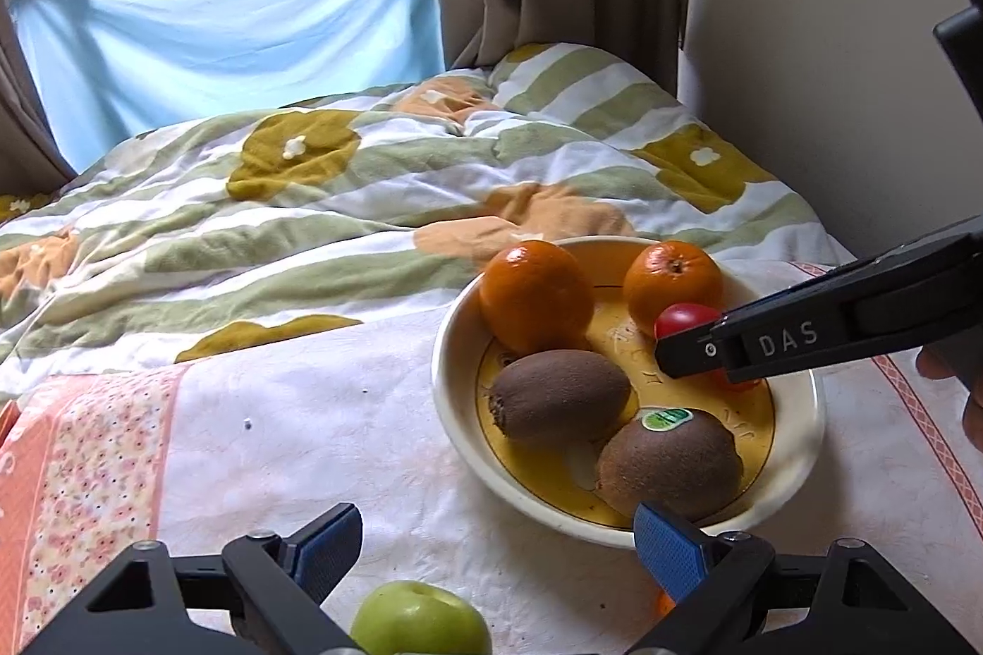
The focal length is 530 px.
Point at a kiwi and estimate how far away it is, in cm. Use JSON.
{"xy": [550, 396], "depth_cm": 22.9}
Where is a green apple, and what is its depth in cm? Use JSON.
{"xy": [405, 616], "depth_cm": 16.3}
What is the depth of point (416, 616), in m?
0.164
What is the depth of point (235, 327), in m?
0.594
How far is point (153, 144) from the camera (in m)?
0.896
